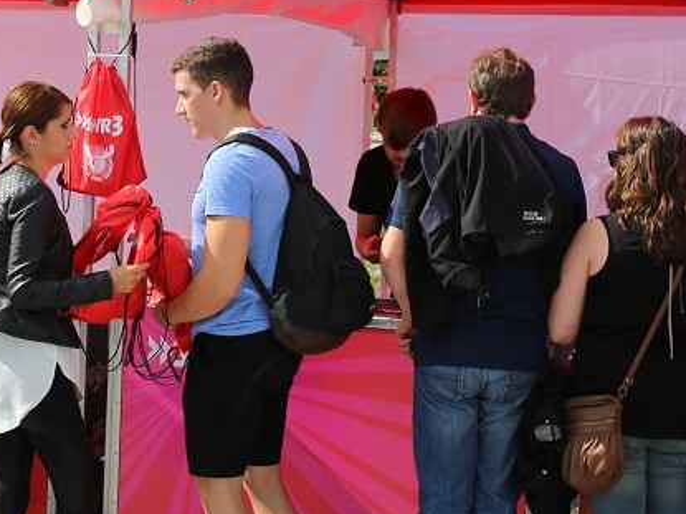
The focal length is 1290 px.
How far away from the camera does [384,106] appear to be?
5054mm

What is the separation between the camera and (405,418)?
3682 millimetres

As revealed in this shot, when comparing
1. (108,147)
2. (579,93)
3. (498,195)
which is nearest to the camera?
(498,195)

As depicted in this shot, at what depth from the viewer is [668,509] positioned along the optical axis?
10.5 feet

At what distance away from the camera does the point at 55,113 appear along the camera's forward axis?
10.2ft

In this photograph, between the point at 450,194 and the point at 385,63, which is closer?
the point at 450,194

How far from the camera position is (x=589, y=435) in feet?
10.2

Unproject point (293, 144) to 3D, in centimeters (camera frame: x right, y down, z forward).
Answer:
(-13, -28, 323)

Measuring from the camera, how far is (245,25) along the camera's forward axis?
652 centimetres

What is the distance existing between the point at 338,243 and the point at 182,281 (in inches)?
15.5

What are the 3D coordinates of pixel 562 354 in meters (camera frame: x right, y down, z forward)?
(0.53, 0.23, 3.26)

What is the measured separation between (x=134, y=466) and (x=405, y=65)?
3075 millimetres

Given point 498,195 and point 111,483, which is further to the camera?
point 111,483

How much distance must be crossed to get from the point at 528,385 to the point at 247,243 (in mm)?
747

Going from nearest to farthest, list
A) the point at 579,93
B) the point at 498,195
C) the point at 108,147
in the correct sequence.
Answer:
1. the point at 498,195
2. the point at 108,147
3. the point at 579,93

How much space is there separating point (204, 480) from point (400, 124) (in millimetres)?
2126

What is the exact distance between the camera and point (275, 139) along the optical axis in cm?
321

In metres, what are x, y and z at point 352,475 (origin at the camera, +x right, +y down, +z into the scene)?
(0.02, 0.61, 3.75)

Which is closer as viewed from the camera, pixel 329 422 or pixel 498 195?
pixel 498 195

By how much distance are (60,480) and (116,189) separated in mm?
883

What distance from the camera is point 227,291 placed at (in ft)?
10.2

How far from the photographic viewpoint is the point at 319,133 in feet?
21.5

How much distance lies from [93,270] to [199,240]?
0.56 m
